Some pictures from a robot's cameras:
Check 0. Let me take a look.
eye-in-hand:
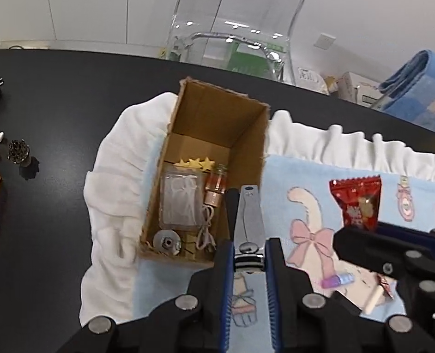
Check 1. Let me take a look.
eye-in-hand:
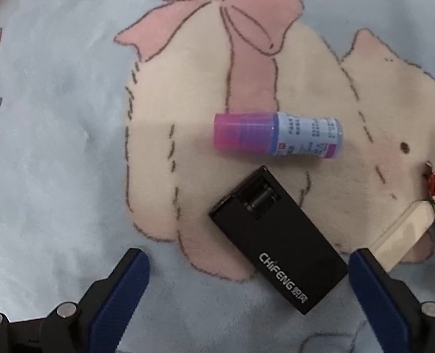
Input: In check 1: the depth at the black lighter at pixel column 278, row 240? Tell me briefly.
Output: 0.118 m or so.
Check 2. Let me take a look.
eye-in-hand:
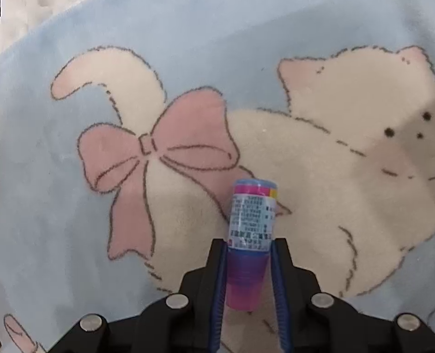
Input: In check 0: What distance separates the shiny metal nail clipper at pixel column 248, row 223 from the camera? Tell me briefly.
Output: Roughly 0.139 m.
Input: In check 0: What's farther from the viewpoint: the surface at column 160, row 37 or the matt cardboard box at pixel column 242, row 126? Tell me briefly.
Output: That's the surface at column 160, row 37.
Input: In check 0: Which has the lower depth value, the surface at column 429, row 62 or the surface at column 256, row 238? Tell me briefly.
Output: The surface at column 256, row 238 sits closer.
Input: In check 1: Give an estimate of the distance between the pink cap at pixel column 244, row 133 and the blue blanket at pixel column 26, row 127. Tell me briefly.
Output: 0.110 m
